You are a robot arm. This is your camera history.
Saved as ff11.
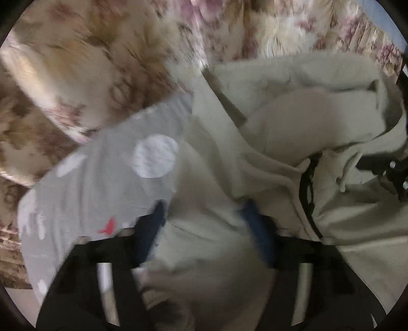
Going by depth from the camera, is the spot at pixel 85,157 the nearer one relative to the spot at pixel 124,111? Yes.
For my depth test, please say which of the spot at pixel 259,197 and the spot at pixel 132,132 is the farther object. The spot at pixel 132,132.
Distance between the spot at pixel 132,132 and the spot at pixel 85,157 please Roughly 8.4 centimetres.
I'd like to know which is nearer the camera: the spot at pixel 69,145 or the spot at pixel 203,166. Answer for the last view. The spot at pixel 203,166.
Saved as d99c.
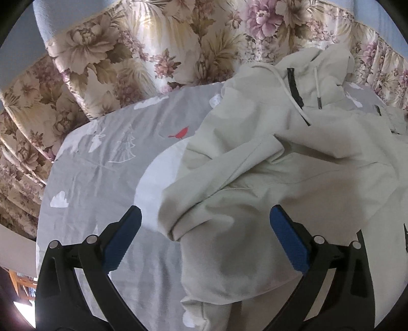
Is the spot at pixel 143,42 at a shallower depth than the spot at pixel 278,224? No.
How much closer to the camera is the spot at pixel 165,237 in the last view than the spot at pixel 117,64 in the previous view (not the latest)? 3.3 centimetres.
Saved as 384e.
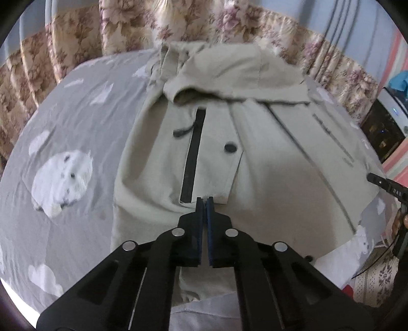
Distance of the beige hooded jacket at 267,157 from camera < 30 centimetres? Yes.
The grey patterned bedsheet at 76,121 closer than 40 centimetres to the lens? Yes.
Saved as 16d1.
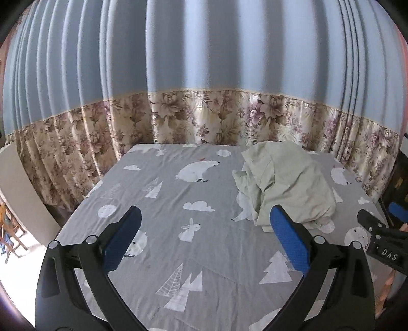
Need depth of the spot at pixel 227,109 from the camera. Roughly 73.6 centimetres.
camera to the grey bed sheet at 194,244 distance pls Roughly 30.3 centimetres.
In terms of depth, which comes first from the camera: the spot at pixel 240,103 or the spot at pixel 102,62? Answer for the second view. The spot at pixel 240,103.
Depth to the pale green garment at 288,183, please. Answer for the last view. Roughly 31.8 centimetres.
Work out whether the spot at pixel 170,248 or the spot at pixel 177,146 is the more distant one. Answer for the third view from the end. The spot at pixel 177,146.
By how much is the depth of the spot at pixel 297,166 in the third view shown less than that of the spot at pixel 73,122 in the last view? 51.4 centimetres.
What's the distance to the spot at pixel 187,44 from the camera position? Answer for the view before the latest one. Roughly 28.0 centimetres.
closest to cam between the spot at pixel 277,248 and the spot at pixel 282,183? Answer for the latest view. The spot at pixel 277,248.
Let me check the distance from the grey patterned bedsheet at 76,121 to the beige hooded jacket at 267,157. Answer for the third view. Roughly 31.1 centimetres.
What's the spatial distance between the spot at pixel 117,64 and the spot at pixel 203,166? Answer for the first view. Roughly 22.1 centimetres.
